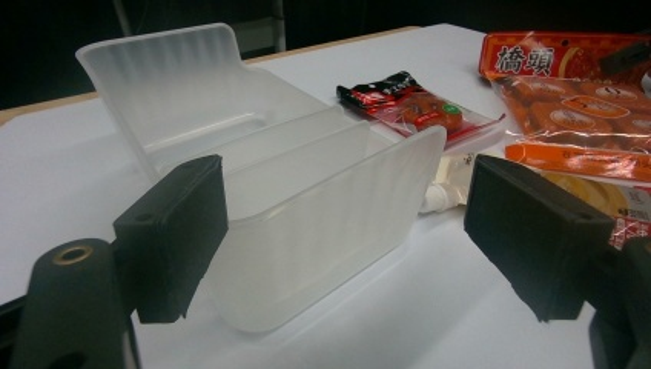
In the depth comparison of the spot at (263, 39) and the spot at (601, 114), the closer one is the spot at (601, 114).
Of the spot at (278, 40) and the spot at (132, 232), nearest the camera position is the spot at (132, 232).
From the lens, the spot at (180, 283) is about 2.9 inches away.
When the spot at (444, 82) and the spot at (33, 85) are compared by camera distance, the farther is the spot at (33, 85).
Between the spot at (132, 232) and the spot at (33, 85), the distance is 85.6 inches.
